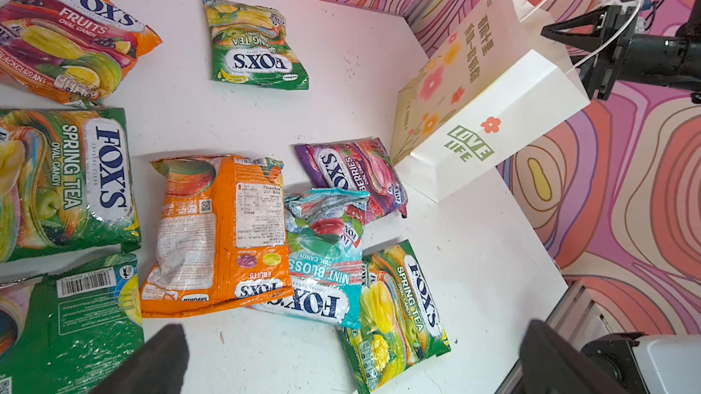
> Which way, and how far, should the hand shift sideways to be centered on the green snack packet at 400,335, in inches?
right: 2.5
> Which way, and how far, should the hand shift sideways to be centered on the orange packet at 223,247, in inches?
left: 4.4
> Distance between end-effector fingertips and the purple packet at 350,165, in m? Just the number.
0.377
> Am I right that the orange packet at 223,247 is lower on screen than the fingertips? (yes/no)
No.
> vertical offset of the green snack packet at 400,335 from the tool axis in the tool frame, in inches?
down: 10.2
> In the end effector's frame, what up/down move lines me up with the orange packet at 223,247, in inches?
down: 4.9
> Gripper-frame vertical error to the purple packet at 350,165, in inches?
down: 5.4
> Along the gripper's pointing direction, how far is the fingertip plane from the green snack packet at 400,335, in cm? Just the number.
19.5
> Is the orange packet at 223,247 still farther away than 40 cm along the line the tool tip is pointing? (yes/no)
No.
